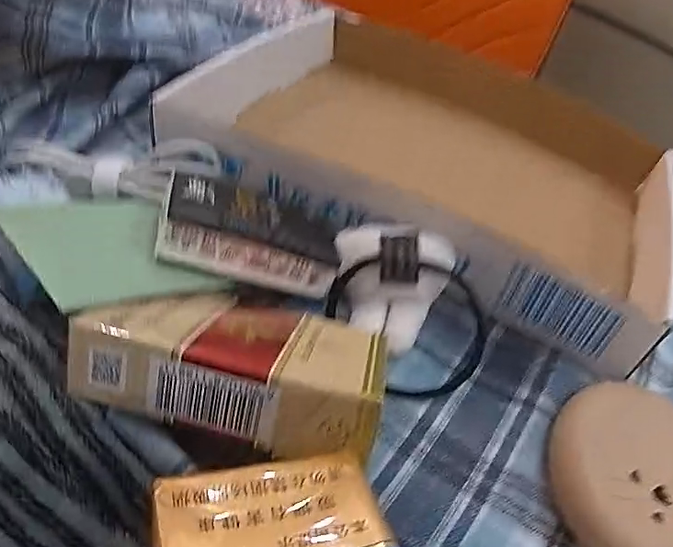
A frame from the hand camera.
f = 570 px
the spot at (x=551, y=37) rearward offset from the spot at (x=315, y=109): 8.1 inches
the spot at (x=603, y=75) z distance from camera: 36.7 inches
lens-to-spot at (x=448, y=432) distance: 7.3 inches
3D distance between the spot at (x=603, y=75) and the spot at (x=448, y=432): 38.7 inches
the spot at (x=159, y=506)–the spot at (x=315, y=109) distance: 10.4 inches
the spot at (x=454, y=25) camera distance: 24.5 inches
